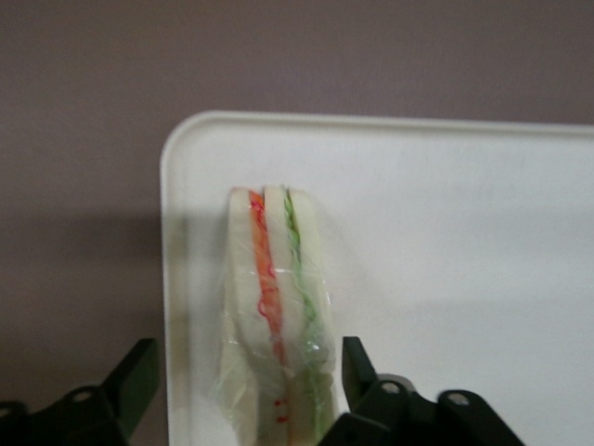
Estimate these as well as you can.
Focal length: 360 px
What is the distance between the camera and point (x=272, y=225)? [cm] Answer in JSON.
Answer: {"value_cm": 20.3}
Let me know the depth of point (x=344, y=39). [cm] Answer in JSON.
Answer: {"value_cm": 22.1}
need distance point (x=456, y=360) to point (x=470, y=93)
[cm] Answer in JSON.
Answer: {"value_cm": 18.0}
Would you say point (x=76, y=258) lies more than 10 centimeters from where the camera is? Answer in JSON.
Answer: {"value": true}
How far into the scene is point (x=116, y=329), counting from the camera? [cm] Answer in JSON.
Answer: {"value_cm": 23.4}
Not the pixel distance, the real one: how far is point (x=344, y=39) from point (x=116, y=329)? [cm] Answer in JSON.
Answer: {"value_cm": 23.5}
